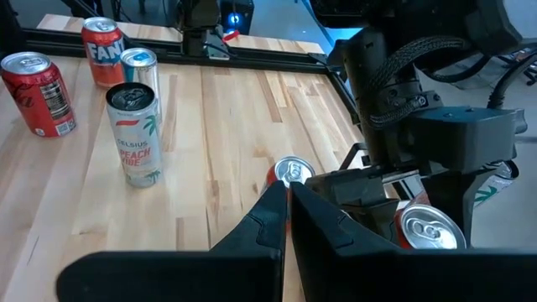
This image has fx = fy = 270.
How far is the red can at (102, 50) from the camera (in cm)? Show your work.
Real span ≈ 6.7 cm
Edges: (86, 55), (123, 46)
Span in the image = √((123 − 86)² + (55 − 46)²) = 38 px
Distance from the camera = focal length × real span / span in the image = 270 × 6.7 / 38 = 47.6 cm
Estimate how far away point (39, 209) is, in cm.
36.4
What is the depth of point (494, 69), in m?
2.99
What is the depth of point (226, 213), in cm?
42.0
